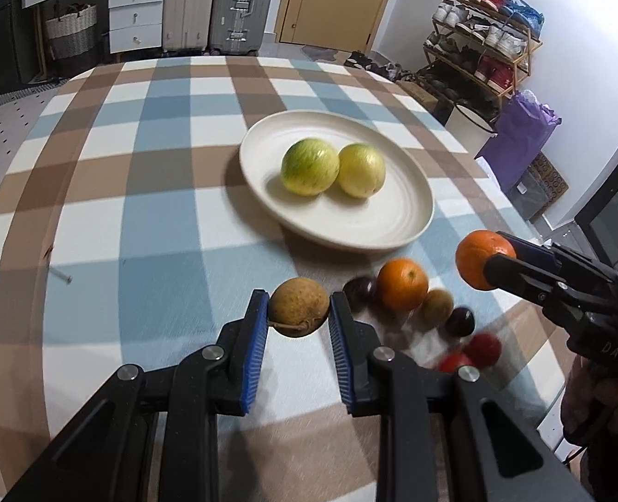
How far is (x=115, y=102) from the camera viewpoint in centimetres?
27.4

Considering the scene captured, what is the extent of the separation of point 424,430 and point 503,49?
1596mm

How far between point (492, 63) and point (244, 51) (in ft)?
4.792

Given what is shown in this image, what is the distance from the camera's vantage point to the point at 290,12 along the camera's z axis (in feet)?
5.277

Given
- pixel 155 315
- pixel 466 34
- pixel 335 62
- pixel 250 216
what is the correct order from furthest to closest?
pixel 335 62, pixel 466 34, pixel 250 216, pixel 155 315

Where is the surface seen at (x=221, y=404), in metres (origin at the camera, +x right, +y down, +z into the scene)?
(-0.024, 0.043, 0.068)

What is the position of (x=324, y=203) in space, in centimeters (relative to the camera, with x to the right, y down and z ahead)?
(1.4, -4.3, 25.3)

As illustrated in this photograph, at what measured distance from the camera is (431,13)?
4.576 ft

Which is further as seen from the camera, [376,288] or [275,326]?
[376,288]

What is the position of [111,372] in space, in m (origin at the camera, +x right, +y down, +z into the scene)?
(-0.119, 0.078, 0.131)

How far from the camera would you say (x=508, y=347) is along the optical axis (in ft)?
0.709

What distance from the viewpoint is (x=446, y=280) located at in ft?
0.800

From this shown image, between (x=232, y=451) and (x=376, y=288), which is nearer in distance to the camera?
(x=232, y=451)

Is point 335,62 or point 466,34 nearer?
point 466,34

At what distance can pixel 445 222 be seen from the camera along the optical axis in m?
0.293

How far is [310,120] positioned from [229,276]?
0.211 metres

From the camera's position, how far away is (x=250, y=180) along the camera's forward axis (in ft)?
0.694

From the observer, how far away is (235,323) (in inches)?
4.00

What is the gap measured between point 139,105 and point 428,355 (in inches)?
16.43

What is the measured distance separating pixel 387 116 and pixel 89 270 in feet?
1.488

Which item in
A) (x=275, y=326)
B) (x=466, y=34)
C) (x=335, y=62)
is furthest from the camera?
(x=335, y=62)

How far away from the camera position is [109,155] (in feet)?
0.732

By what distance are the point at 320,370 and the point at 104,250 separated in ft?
0.581
